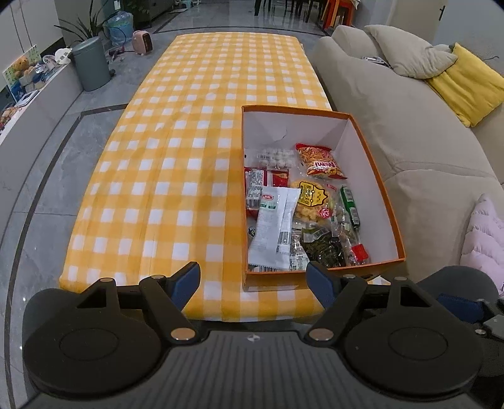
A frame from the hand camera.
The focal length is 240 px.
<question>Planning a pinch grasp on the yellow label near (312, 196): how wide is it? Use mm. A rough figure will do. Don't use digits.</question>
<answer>Forty-five millimetres.</answer>
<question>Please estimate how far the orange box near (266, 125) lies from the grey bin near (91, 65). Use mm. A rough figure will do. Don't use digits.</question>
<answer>One thousand six hundred fifty-five millimetres.</answer>
